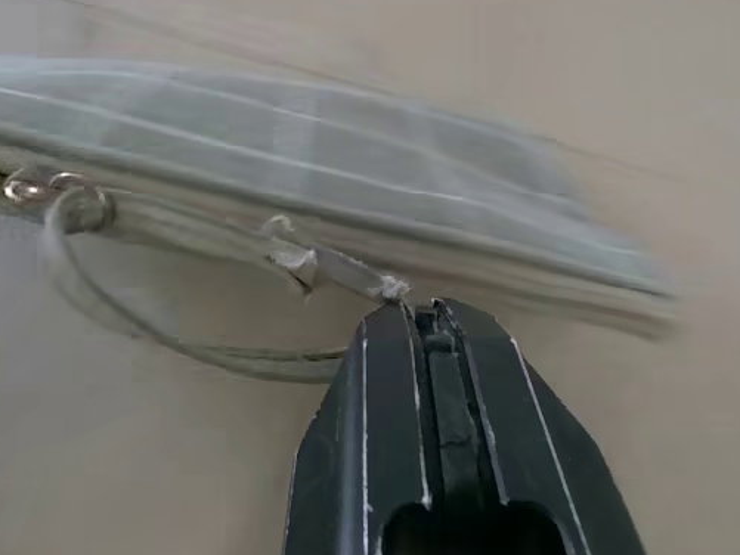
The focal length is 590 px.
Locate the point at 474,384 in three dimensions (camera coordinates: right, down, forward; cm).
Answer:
(1.2, 1.2, 6.8)

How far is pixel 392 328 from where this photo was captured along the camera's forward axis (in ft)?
0.260

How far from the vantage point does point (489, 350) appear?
0.074m

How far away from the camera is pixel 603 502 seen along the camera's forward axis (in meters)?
0.059

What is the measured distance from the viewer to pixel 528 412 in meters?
0.066

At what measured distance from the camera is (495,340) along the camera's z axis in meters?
0.076

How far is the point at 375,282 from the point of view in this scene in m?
0.098

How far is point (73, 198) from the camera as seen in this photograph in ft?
0.318

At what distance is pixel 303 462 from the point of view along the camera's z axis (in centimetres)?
6.3

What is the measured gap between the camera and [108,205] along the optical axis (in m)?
0.100
